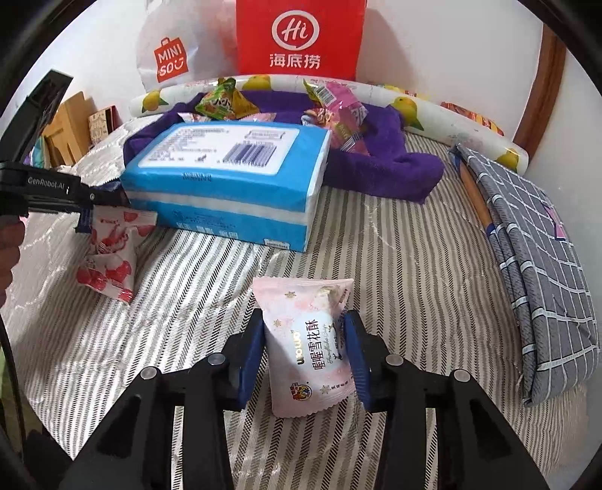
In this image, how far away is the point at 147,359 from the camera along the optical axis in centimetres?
10.9

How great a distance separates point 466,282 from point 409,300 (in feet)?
0.212

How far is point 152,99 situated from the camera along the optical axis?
0.322m

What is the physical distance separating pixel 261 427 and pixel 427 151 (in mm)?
389

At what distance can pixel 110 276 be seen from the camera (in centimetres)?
12.4

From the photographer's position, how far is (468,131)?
29.1 centimetres

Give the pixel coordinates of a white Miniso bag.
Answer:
(168, 52)

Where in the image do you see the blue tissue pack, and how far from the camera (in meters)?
(229, 181), 0.124 meters

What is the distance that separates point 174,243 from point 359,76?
0.506 metres

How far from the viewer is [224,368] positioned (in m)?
0.070

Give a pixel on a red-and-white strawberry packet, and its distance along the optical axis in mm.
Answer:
[111, 253], 127 mm

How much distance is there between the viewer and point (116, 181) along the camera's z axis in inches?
5.49

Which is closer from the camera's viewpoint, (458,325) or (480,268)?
(458,325)

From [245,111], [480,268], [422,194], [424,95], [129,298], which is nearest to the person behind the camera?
[129,298]

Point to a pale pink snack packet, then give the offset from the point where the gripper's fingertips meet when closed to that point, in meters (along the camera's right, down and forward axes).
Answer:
(307, 346), offset (0.000, 0.004, -0.030)

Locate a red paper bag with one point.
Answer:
(297,38)

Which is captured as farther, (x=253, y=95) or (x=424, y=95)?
(x=424, y=95)

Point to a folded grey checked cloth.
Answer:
(541,264)

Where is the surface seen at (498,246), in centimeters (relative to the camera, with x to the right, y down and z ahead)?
(19.7, -1.0, 17.6)

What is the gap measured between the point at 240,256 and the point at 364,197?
125 millimetres

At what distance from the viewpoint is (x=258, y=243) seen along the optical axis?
6.45 inches

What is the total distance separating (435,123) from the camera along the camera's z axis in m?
0.300

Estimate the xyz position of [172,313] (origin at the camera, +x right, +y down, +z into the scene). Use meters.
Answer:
(-0.086, 0.037, 0.129)
